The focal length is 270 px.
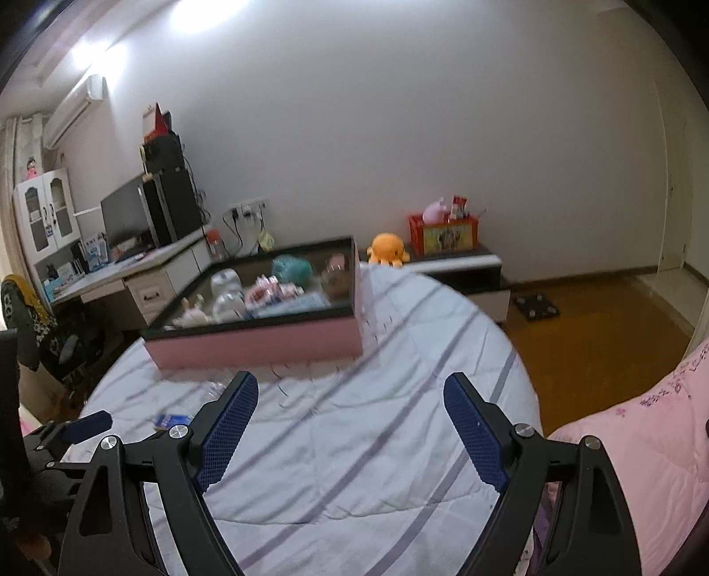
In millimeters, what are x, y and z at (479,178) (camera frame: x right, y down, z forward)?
(724, -693, 1276)

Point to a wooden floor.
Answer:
[598, 324]

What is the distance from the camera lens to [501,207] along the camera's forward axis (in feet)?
4.407

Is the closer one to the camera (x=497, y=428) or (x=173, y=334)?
(x=497, y=428)

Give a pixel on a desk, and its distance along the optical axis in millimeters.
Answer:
[146,270], 1010 millimeters

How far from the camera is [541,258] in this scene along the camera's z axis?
1.480 meters

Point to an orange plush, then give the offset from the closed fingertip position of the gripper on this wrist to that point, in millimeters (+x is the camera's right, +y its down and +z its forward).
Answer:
(387, 251), offset (173, -270, 1068)

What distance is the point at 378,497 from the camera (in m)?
0.141

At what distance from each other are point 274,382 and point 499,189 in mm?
1576

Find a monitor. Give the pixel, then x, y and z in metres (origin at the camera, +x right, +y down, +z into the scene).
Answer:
(126, 217), at (-1.390, -0.536, 1.225)

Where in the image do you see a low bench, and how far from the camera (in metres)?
[461, 262], 1.166 metres

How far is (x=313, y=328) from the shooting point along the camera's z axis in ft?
0.854

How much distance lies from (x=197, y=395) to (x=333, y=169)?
1309 millimetres

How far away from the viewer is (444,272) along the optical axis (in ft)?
3.759

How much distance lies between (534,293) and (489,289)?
67.8 centimetres

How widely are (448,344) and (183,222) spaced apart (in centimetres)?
141.8

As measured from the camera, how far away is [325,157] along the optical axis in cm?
126.0

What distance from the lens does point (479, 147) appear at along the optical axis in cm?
119.0

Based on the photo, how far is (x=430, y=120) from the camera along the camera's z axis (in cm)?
114.2

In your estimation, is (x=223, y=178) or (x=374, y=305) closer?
(x=374, y=305)

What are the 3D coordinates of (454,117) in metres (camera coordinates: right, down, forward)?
(0.560, -0.982, 1.120)

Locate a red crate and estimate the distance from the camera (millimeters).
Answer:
[445,233], 1227 millimeters

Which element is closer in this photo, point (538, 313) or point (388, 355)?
point (388, 355)
